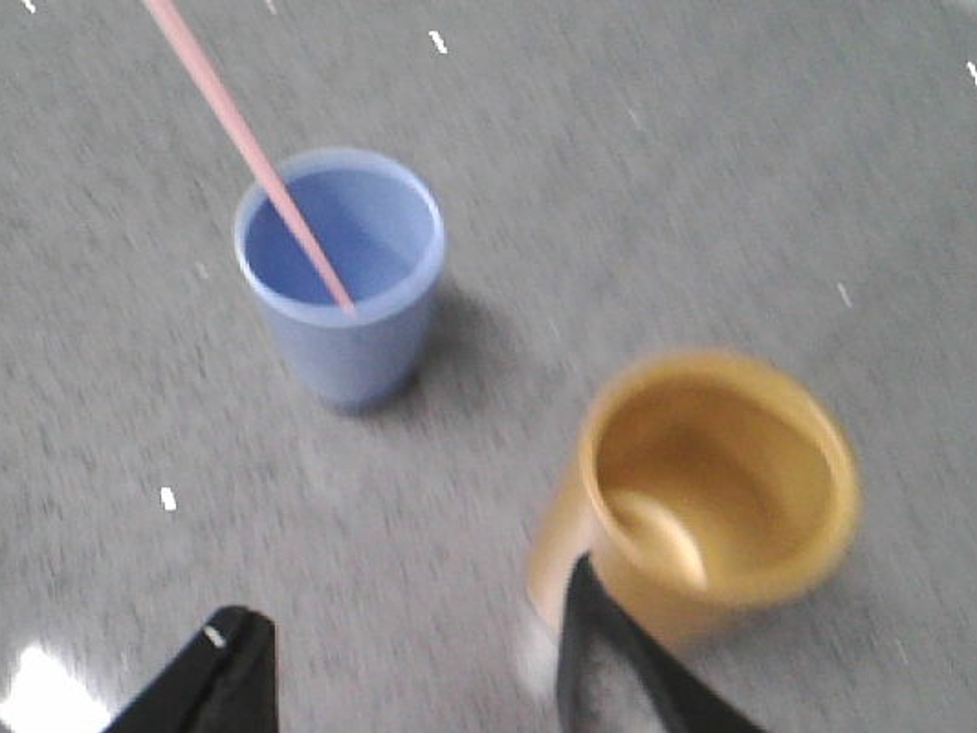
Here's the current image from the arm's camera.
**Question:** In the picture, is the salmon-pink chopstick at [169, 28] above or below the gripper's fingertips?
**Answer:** above

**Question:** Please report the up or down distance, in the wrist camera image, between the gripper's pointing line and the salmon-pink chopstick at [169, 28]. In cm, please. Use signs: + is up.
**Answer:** +8.6

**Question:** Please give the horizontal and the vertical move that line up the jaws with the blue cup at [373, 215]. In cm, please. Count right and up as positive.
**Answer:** (-1.4, +1.8)

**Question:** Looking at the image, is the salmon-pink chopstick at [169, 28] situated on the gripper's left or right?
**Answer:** left

